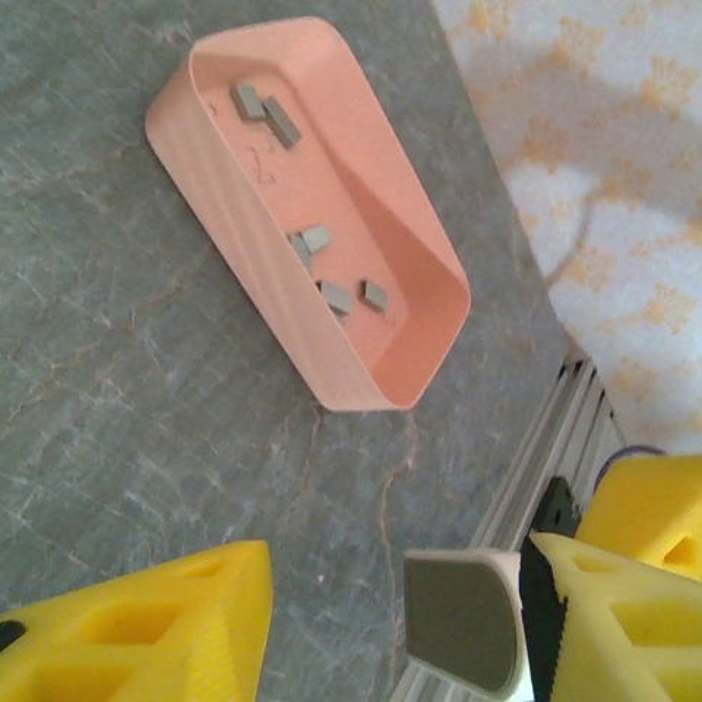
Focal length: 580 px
Planning a pinch grasp on the pink tray: how wide is it?
A) 31.7 centimetres B) 10.6 centimetres C) 54.8 centimetres D) 18.3 centimetres
Answer: D
Can you tell me which is farther away, the pink tray or the staple @ column 280, row 123?
A) the staple B) the pink tray
Answer: B
